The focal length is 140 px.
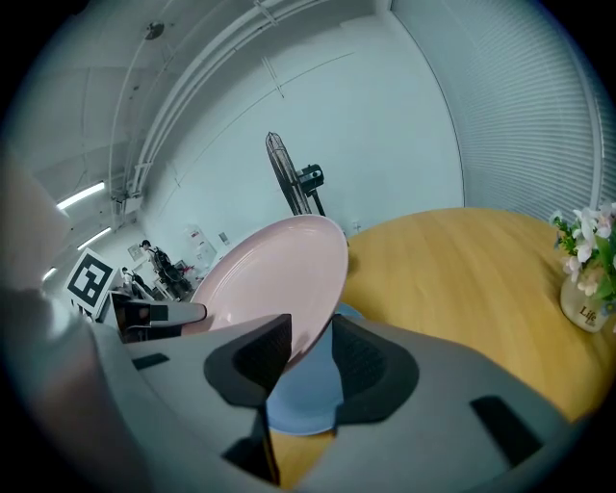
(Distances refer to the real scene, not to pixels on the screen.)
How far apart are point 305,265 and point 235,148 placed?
82.13 inches

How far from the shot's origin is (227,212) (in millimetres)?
2040

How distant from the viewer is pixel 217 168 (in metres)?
1.73

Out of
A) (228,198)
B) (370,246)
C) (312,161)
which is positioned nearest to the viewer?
(370,246)

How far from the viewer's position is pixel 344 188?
1.41 metres

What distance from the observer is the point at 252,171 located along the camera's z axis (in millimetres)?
1635

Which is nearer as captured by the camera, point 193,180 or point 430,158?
point 430,158

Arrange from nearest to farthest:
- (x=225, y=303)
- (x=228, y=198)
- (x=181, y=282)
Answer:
(x=225, y=303) < (x=228, y=198) < (x=181, y=282)

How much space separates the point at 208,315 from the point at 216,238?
9.021 ft

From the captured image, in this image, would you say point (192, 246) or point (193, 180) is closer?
point (193, 180)

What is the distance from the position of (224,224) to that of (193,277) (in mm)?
2001

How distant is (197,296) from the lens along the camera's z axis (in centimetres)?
18.3

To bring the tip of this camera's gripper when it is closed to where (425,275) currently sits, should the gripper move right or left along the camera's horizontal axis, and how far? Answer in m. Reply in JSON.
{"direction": "right", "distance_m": 0.274}

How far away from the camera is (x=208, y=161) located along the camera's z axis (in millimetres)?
1708

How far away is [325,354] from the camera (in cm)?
22.5

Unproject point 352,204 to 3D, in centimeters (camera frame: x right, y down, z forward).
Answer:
(44.1, -41.7, 146.3)

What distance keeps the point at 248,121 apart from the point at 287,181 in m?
1.21

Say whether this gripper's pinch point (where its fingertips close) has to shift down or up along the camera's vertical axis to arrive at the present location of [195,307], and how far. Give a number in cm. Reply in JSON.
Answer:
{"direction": "down", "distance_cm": 2.8}

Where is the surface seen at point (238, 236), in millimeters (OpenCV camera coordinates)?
(-1169, -129, 2204)

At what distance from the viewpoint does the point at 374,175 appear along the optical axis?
48.77 inches

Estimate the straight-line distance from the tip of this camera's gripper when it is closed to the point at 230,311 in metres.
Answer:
0.12

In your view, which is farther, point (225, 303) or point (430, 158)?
point (430, 158)

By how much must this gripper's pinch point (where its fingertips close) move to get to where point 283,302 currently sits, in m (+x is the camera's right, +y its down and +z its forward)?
(-0.022, 0.008, 0.039)

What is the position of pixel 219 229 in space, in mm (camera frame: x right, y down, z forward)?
(-1559, -253, 2260)

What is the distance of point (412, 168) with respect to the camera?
1.07 m

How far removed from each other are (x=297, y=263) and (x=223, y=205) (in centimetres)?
234.3

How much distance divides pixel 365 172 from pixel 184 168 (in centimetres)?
284.0
